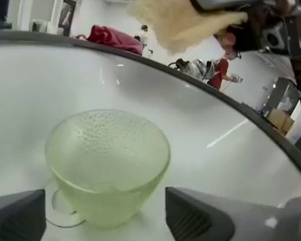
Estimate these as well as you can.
Q: depth from camera for the spot at pixel column 47, row 24
Answer in mm. Leave out the unit.
A: 2418
Q: The spot at pixel column 132, row 39 and the spot at pixel column 130, row 56: which one is nearer to the camera?
A: spot at pixel column 130, row 56
Q: How far off is the spot at pixel column 93, row 29 from whoever took this picture in mm? Leave out the unit.
A: 236
